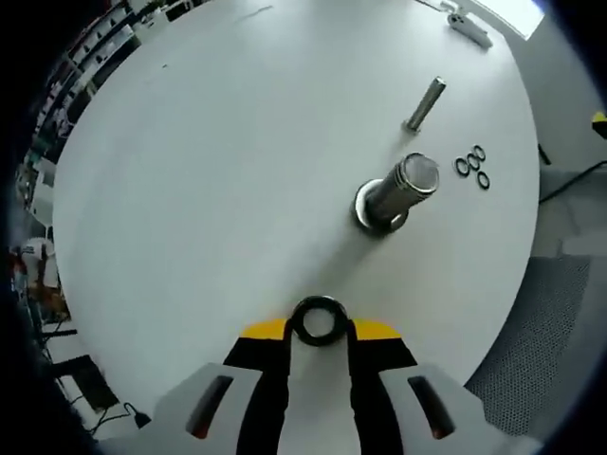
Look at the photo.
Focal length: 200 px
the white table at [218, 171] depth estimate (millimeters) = 141
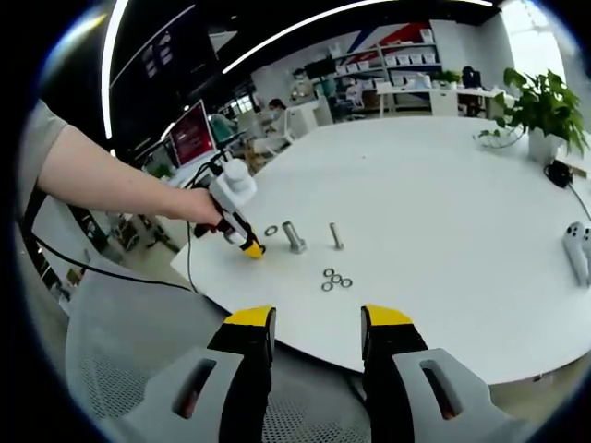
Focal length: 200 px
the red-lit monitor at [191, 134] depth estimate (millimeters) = 704
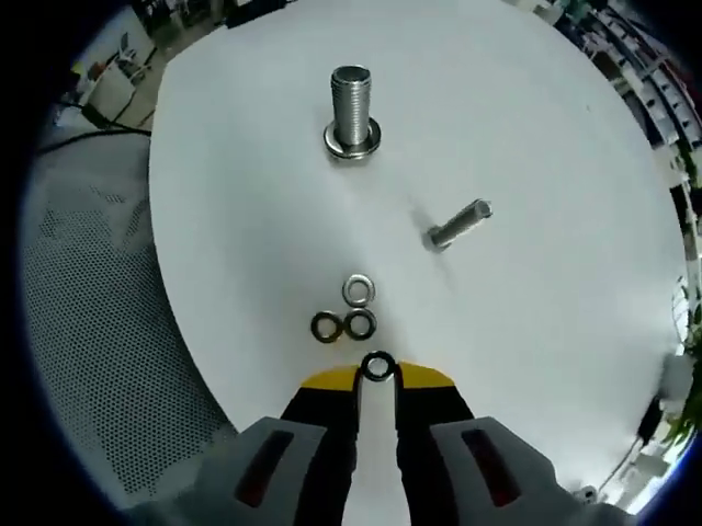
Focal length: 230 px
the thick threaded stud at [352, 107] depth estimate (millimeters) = 99
